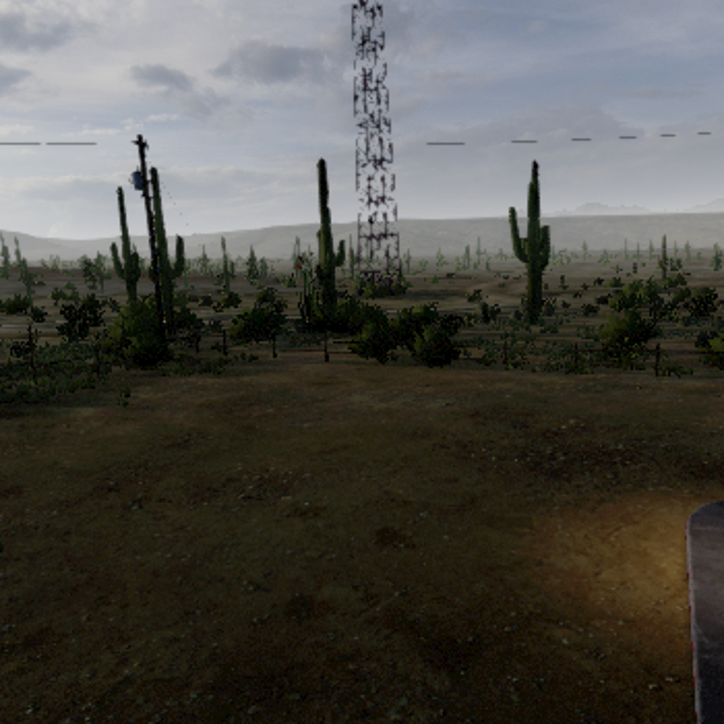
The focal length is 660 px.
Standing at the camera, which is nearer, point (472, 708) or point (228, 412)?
point (472, 708)

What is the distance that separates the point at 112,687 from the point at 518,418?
34.9ft

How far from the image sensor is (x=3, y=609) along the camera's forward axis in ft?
25.1

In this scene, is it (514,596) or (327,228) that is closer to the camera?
(514,596)

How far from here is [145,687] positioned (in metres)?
6.00

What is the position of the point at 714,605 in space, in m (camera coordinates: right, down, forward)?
(3.68, 2.54, 6.58)

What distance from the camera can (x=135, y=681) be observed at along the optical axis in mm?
6085

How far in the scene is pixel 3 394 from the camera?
69.1 feet

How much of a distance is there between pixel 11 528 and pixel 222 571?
3.85 metres

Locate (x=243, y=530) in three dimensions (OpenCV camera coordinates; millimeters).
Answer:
(-1663, 2414, 9441)

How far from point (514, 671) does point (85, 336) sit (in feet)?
119

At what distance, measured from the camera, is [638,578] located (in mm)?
7361

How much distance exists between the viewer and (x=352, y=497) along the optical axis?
10426 millimetres

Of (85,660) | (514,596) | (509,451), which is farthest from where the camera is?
(509,451)

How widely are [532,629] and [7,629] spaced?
5.52 metres

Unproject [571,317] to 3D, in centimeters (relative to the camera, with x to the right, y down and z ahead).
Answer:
(1461, -298, 4505)

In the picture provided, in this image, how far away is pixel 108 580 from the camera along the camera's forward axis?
27.0 feet

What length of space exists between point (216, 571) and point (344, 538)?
5.61 ft

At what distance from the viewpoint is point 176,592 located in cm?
781

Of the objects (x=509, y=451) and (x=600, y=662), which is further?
(x=509, y=451)

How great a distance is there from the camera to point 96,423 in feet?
56.0

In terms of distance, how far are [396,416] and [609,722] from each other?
421 inches

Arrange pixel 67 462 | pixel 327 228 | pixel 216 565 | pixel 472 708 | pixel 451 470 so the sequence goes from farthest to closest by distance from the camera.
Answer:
pixel 327 228 → pixel 67 462 → pixel 451 470 → pixel 216 565 → pixel 472 708
